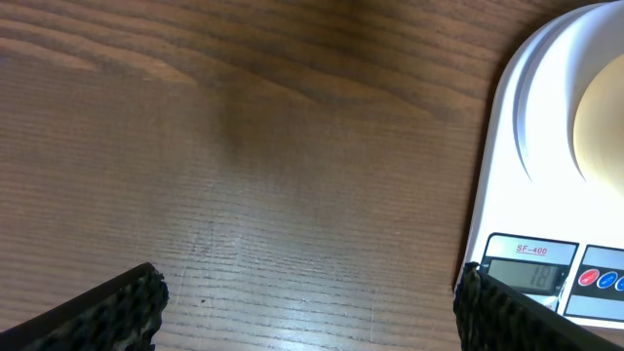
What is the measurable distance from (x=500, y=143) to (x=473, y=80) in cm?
5.1

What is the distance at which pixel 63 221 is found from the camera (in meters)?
0.200

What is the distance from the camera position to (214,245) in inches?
8.33

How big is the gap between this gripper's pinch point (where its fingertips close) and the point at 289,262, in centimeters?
12.6

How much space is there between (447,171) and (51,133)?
0.262m

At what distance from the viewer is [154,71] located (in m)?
0.200

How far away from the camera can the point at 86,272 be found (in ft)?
0.669

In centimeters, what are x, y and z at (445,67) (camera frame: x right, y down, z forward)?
(9.1, -7.6, 22.0)

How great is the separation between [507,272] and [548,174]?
0.071m

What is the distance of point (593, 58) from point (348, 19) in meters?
0.150

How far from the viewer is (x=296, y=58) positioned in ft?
0.686

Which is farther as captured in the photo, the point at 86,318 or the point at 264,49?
the point at 264,49

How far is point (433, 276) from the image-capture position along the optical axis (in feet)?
0.754

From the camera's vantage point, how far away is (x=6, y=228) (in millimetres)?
197

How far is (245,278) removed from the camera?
0.215 m

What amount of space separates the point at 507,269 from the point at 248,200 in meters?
0.182

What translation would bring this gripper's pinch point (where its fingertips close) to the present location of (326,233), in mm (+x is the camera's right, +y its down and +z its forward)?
(9, 6, 124)

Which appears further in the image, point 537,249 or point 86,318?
point 537,249

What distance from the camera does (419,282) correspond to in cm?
22.9

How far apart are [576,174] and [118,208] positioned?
0.290 m

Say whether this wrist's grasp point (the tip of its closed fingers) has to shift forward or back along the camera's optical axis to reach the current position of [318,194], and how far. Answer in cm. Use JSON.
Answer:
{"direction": "forward", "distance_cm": 12.1}

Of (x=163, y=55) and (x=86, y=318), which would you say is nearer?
(x=86, y=318)

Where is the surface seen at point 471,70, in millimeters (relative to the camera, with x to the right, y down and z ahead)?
(111, -74, 222)

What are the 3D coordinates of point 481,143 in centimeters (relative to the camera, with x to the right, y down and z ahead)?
(12.0, -2.3, 22.7)

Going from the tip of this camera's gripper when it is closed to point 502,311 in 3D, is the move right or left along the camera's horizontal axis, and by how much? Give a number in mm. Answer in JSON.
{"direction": "right", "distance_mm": 48}
